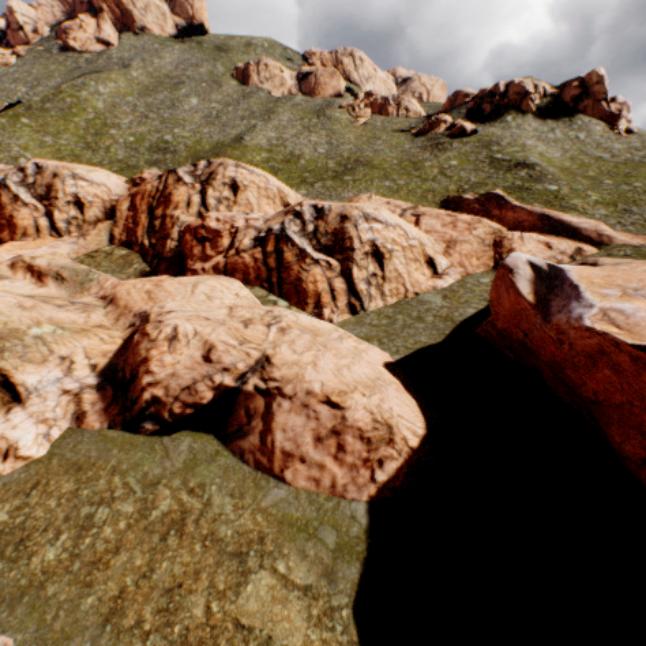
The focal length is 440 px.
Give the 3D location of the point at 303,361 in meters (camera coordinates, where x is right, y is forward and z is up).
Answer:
(-0.86, 19.30, -1.69)

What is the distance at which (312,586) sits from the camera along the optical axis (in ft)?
44.0

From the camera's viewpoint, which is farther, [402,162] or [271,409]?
[402,162]

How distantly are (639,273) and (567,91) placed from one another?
65.3m

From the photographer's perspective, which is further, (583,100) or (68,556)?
(583,100)

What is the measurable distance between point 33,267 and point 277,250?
57.5ft

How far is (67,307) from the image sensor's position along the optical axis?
26308 millimetres

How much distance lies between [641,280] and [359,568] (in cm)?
1478

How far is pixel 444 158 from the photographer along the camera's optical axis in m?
58.3

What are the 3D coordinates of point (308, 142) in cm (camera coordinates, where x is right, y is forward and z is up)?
(-225, 6876, 2871)

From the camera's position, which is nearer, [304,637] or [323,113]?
[304,637]

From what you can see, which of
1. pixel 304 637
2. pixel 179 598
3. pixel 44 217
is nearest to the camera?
pixel 304 637

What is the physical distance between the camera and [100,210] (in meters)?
43.4

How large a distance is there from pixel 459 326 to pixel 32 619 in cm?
2255

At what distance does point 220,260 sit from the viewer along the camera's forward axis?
98.8ft

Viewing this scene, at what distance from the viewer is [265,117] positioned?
76266mm

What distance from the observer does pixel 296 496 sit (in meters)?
16.3

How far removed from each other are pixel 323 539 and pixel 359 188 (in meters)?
42.2

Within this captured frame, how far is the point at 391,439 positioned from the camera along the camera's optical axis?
16.5 meters

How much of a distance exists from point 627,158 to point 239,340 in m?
56.9

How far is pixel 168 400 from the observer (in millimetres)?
19140

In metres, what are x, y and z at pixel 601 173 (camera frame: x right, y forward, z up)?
(32.25, 49.04, 17.30)

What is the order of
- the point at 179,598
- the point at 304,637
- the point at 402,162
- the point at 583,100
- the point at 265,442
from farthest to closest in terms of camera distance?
the point at 583,100 > the point at 402,162 > the point at 265,442 > the point at 179,598 > the point at 304,637
